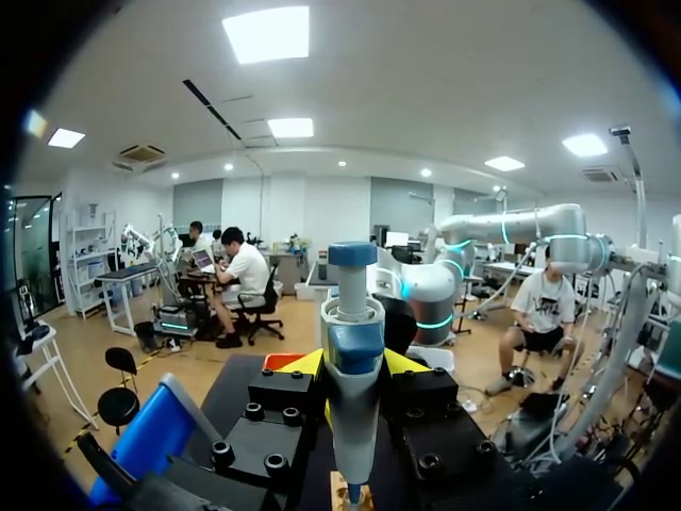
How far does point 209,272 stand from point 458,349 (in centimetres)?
282.6

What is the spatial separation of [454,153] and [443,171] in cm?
95.0

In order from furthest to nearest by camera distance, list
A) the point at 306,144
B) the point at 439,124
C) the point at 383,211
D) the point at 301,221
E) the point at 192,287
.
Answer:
1. the point at 383,211
2. the point at 301,221
3. the point at 306,144
4. the point at 192,287
5. the point at 439,124

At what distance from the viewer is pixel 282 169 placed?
4.532 m

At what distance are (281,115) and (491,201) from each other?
6315mm

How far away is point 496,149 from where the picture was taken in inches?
107.35

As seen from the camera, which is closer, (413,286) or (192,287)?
(413,286)

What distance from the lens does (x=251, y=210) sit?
5008mm

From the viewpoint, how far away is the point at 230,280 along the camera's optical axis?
1954 mm

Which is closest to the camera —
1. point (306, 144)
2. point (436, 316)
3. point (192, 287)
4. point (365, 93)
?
point (436, 316)

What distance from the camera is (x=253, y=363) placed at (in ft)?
2.159

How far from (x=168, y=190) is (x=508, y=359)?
24.248 feet

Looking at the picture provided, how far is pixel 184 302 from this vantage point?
218.8 cm

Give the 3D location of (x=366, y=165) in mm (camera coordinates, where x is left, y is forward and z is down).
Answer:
(-316, 4286, -2045)

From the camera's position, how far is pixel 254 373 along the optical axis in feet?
1.982

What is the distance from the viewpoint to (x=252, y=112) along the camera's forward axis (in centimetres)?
205.1

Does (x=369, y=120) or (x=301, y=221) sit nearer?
(x=369, y=120)

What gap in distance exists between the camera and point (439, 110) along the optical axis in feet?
6.591

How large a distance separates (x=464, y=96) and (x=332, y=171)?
364.1 centimetres

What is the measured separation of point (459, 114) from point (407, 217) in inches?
144.35

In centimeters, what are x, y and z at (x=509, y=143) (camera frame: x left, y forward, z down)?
(-234.1, 236.8, -181.9)

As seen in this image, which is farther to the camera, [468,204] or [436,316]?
[468,204]

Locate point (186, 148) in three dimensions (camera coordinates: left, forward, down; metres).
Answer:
(2.716, 2.617, -1.941)
